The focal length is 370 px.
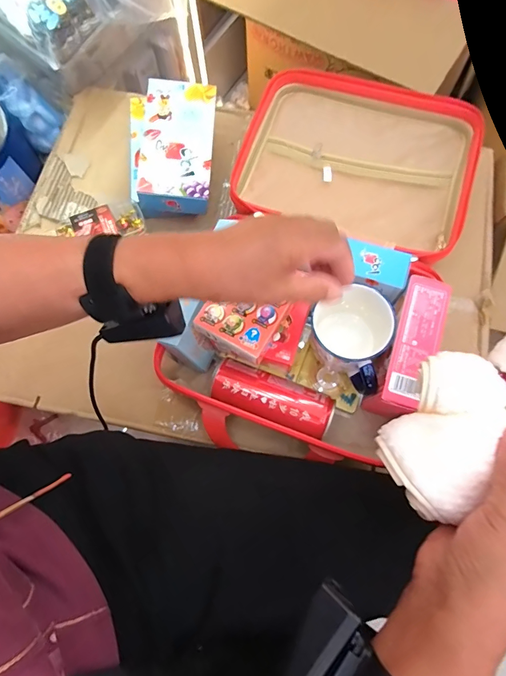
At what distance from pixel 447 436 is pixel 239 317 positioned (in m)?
0.228

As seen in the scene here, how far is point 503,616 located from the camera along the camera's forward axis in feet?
0.678

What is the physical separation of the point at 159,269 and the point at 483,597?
28.4cm

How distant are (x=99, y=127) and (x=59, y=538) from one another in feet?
2.020

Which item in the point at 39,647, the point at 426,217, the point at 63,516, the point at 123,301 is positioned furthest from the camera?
the point at 426,217

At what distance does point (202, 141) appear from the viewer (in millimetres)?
518

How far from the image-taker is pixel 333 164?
545 millimetres

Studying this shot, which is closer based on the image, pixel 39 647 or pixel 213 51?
pixel 39 647

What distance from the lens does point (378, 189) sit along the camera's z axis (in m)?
0.529

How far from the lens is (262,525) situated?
0.369m

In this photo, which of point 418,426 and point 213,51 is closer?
point 418,426

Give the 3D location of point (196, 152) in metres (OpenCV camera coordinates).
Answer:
(-0.078, -0.258, 0.518)

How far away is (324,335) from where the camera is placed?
1.567 ft

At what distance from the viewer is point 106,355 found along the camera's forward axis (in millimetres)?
502

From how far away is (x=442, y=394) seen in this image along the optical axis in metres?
0.267

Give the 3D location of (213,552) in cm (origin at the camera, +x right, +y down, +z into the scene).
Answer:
(-3.8, 20.7, 36.1)

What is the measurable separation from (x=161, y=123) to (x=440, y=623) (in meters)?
0.603

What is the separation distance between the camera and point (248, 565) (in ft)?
1.151

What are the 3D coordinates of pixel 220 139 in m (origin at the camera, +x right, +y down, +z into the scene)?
(-0.053, -0.325, 0.613)

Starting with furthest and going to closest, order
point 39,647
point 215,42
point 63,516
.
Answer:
point 215,42 > point 63,516 > point 39,647

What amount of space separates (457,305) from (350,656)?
0.428m

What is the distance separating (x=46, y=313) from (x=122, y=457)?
185 millimetres

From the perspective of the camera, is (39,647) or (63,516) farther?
(63,516)
